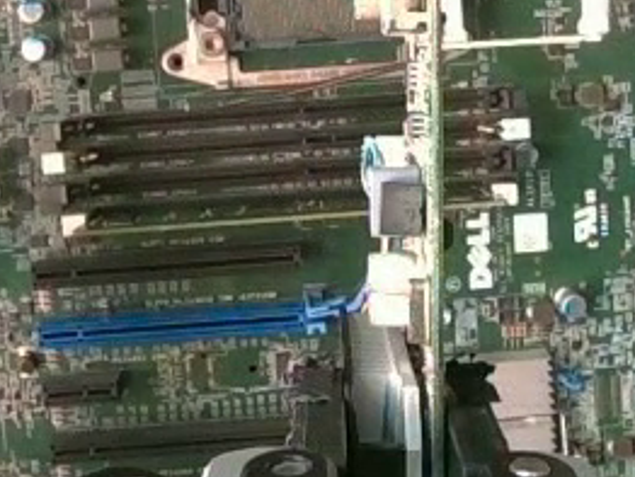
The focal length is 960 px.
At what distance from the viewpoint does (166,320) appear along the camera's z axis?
1.077ft

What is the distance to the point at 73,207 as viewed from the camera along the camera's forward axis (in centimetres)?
31.2

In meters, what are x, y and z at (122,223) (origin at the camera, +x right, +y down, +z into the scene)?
(-0.063, -0.005, 0.311)

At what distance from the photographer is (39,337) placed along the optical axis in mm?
326

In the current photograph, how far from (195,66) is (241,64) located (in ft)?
0.050

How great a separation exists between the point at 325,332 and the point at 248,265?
35 mm

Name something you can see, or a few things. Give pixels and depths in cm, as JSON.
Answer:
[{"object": "motherboard", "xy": [633, 257], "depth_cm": 32.9}]

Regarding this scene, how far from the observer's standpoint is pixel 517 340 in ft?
1.097

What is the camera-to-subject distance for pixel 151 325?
0.329 meters

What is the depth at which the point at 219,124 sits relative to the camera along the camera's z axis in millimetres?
316

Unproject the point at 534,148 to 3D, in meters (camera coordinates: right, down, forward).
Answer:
(0.073, -0.030, 0.319)

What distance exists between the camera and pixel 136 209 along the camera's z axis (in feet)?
1.052

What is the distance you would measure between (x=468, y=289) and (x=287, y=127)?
0.084 metres

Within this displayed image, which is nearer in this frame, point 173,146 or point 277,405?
point 173,146

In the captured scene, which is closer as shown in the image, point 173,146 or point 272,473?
point 272,473

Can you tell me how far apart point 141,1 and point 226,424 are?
147 millimetres

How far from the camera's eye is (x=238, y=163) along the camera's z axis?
1.043ft

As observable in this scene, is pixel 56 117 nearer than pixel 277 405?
Yes
